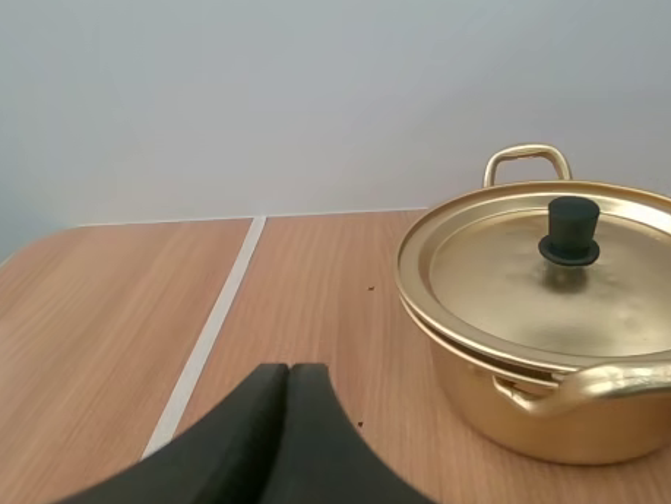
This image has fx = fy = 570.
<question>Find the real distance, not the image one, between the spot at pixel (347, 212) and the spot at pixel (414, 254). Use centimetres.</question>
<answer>~21.4 cm.</answer>
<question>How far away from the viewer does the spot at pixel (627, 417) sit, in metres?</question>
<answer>~0.219 m.</answer>
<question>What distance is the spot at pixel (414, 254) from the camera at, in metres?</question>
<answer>~0.293 m.</answer>
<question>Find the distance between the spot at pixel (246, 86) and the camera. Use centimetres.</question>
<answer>~45.1 cm.</answer>
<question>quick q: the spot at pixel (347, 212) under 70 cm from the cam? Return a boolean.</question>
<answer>True</answer>
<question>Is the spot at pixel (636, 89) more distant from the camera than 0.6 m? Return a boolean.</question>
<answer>False</answer>
